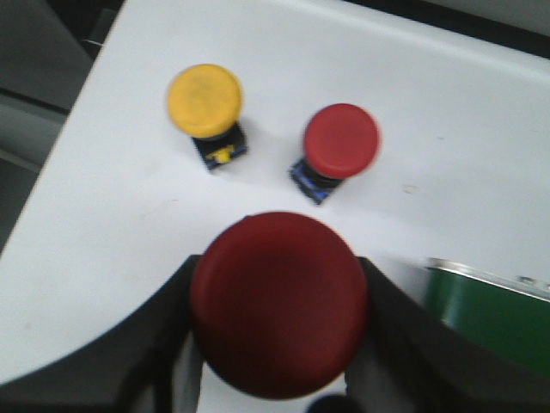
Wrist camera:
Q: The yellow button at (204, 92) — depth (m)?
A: About 0.208 m
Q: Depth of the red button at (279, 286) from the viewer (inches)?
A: About 3.7 in
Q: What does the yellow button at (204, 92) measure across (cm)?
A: About 3.6 cm
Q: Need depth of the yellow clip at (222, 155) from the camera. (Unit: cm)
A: About 24.2 cm
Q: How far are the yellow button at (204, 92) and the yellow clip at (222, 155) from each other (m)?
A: About 0.044 m
